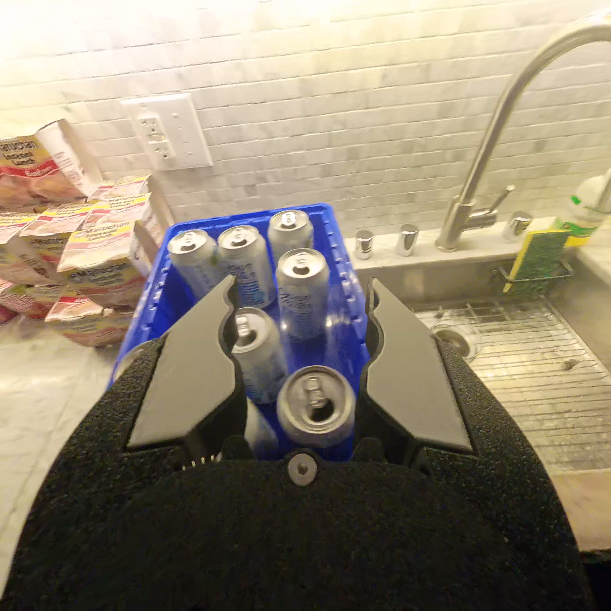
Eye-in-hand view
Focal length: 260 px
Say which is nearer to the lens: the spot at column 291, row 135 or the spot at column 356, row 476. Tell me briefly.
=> The spot at column 356, row 476 is closer to the camera.
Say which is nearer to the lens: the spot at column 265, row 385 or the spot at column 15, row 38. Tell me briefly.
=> The spot at column 265, row 385 is closer to the camera.
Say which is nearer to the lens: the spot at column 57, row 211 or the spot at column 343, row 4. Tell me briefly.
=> The spot at column 343, row 4 is closer to the camera.
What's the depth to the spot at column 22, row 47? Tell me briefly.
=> Estimated at 14.9 inches.
